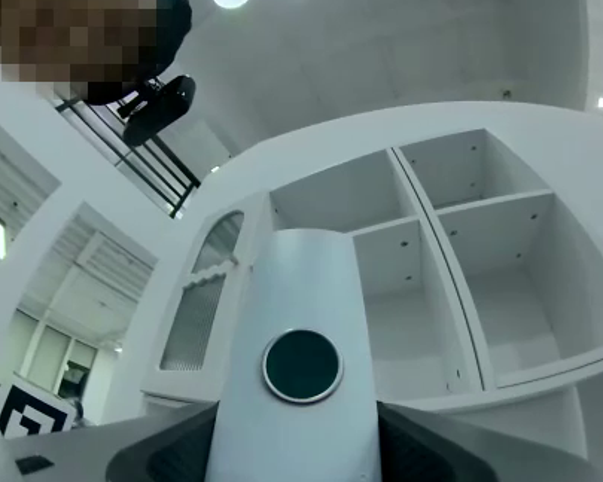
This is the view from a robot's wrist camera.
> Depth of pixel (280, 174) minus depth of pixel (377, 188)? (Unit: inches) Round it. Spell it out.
Thirty inches
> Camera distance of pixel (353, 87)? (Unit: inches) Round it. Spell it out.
One hundred thirty-two inches
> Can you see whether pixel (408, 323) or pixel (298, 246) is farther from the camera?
Pixel (408, 323)
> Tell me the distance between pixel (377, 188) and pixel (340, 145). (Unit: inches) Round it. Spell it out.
Thirty-two inches
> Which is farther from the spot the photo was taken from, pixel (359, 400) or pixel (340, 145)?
Pixel (340, 145)
